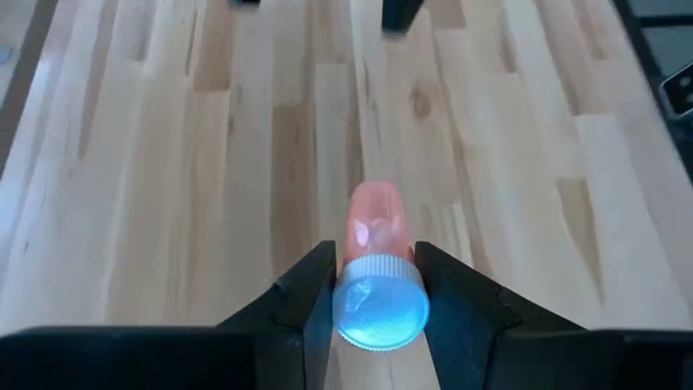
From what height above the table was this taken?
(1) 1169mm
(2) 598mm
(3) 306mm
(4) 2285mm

3

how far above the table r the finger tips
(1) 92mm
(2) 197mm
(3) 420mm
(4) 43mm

2

